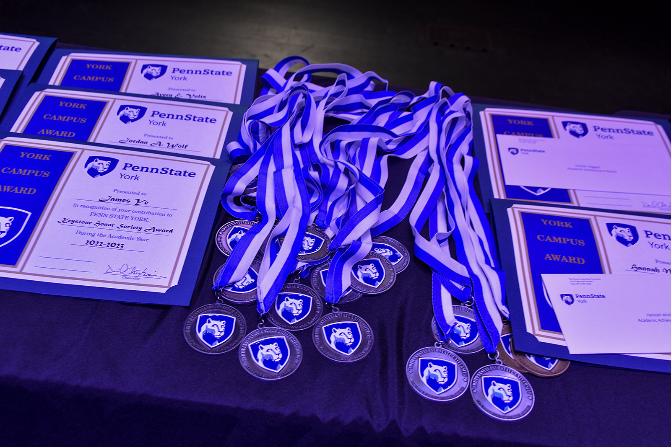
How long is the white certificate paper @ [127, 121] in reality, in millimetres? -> 265 millimetres
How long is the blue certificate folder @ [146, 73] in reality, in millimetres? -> 305 millimetres
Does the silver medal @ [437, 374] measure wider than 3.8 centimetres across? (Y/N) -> Y
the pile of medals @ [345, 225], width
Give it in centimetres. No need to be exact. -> 40 centimetres
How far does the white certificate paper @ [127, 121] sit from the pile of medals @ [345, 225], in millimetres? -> 323 millimetres
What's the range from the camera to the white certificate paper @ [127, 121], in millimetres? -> 714 millimetres
